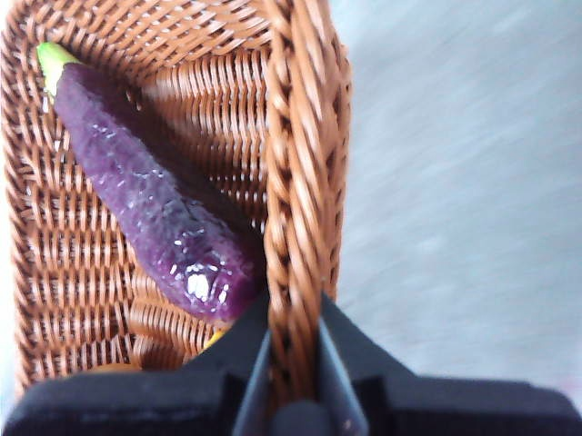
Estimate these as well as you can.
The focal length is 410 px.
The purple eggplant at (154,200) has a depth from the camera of 15.4 centimetres.
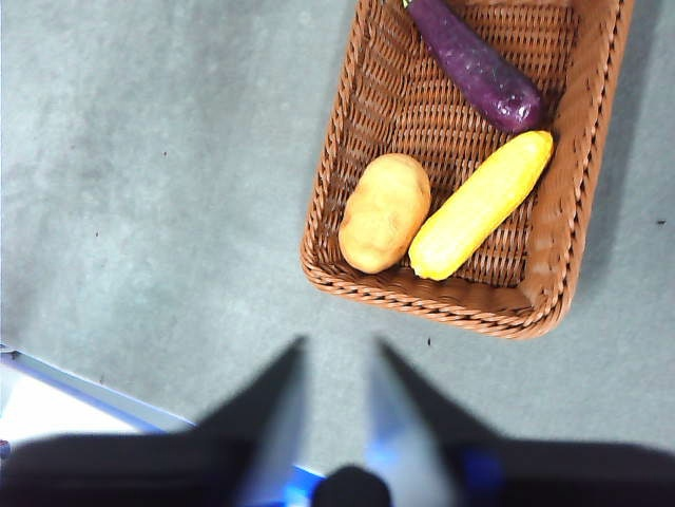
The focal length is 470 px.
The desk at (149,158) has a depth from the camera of 51.9 centimetres.
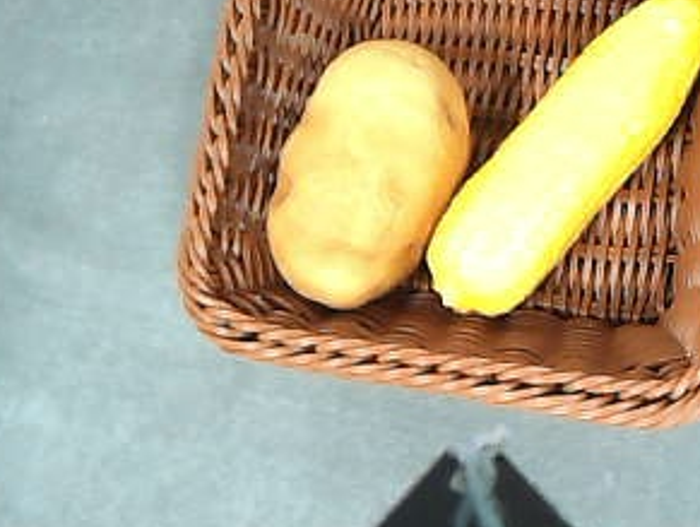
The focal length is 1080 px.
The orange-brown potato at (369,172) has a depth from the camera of 34.9 centimetres.
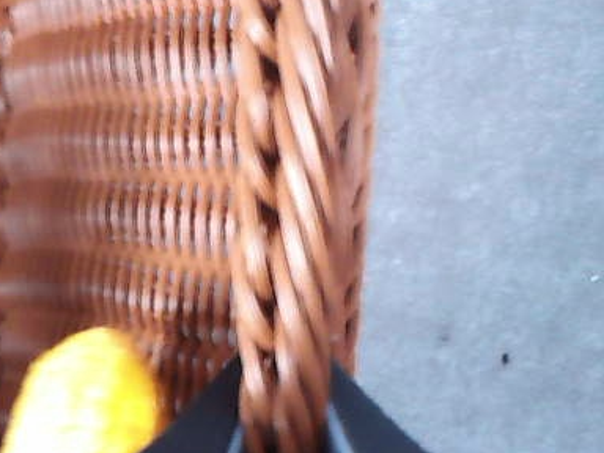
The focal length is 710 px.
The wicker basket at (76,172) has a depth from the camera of 21.4 centimetres.
